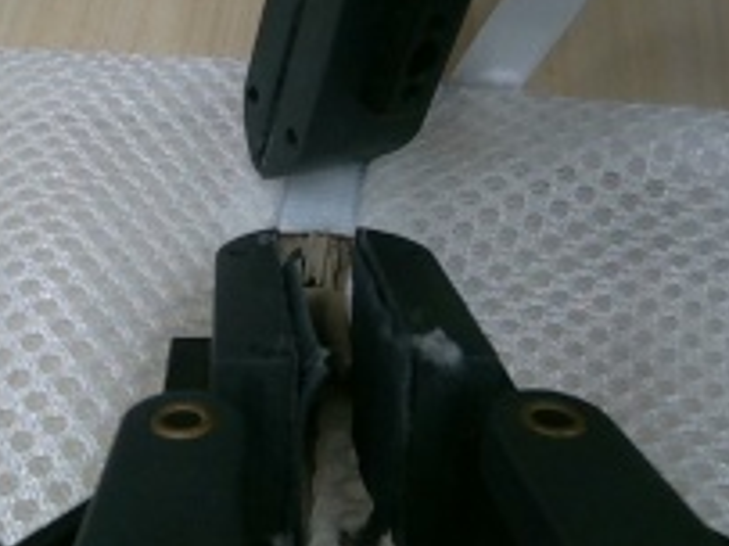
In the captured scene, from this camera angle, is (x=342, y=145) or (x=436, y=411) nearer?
(x=436, y=411)

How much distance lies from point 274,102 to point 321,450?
51 millimetres

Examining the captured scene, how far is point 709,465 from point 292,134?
71 mm

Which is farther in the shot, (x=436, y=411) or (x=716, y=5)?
(x=716, y=5)

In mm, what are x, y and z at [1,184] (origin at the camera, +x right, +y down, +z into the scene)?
(-60, -15, 121)

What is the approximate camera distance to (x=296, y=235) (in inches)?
4.20

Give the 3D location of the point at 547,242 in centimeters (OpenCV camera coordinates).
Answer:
(2.7, -0.5, 12.4)

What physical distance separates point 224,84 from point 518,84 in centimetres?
5.1

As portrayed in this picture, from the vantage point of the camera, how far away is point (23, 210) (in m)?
0.12

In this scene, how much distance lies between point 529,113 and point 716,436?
55 mm

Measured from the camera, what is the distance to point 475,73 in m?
0.14

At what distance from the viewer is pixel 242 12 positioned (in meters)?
0.15

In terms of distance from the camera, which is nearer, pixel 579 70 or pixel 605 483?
pixel 605 483

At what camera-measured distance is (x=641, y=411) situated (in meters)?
0.11

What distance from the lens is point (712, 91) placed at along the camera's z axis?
14.7 centimetres

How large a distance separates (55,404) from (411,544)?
0.05 meters

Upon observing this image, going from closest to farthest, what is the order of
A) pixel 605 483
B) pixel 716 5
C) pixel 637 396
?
pixel 605 483
pixel 637 396
pixel 716 5

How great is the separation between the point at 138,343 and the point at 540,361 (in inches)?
2.13

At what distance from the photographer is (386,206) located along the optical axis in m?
0.11

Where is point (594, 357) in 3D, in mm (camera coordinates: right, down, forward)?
(32, 12, 116)

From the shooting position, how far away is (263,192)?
0.396 ft

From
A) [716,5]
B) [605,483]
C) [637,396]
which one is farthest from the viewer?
[716,5]

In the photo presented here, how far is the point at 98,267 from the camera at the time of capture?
0.12 m
